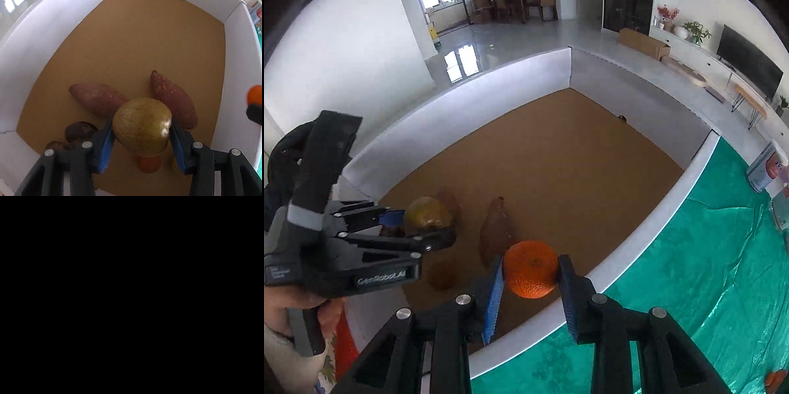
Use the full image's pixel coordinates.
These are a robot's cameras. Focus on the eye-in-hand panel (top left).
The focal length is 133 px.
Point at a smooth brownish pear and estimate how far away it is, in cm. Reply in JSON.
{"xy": [142, 126], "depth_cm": 9.1}
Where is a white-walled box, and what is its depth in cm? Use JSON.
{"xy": [242, 46], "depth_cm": 19.1}
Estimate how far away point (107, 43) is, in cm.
19.9
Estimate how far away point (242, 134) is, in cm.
12.6
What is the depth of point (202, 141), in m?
0.178
